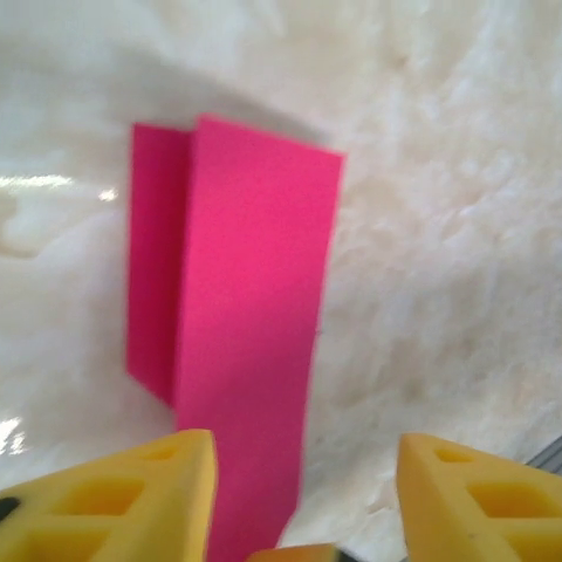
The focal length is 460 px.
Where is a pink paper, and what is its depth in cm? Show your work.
Location: (160, 164)
Opposite edges: (154, 393), (161, 127)
Span in pixels = √((161 − 154)² + (393 − 127)²) = 266 px
Actual span ≈ 10.2 cm
Depth = focal length × actual span ÷ span in pixels = 460 × 10.2 ÷ 266 = 17.6 cm
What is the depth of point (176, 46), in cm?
16.9
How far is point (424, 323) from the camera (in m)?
0.316
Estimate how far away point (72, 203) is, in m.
0.159
